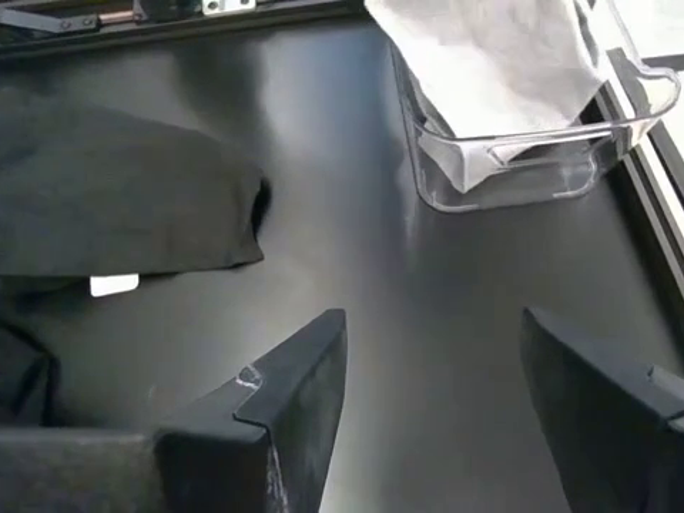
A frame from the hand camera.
Operator: how much do i slide the jaws over and up or down so they're lined up on the light towel @ (489, 59)
Give it in cm.
Robot: Right by 5.5 centimeters; up by 6.9 centimeters.
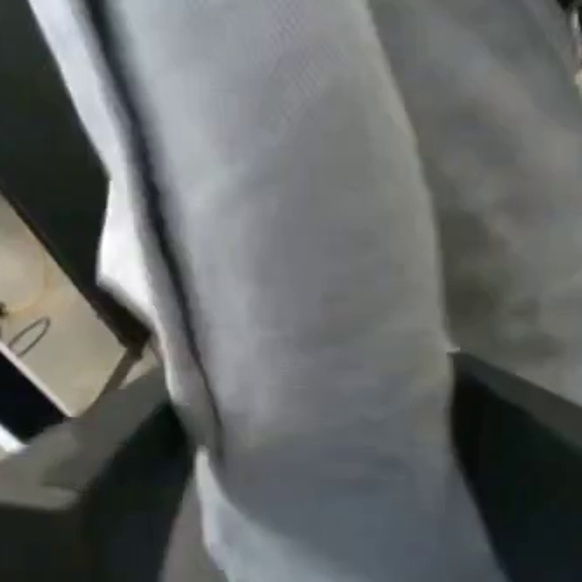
Operator: how much do i slide the jaws over and up or down so they're lined up on the towel @ (370, 219)
Give it in cm.
Robot: Right by 0.4 centimeters; up by 3.6 centimeters.
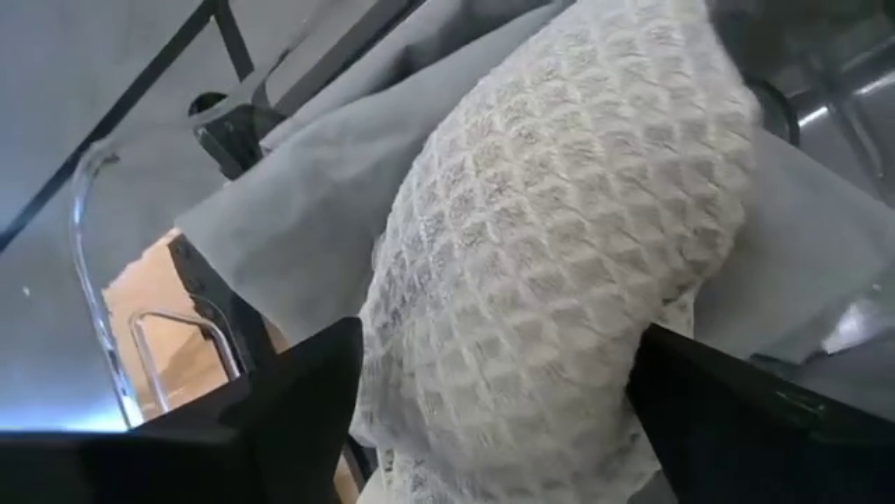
Operator: how much do i slide the jaws over and up or down so they're lined up on the white waffle-weave towel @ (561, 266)
Give it in cm.
Robot: Right by 1.1 centimeters; up by 2.4 centimeters.
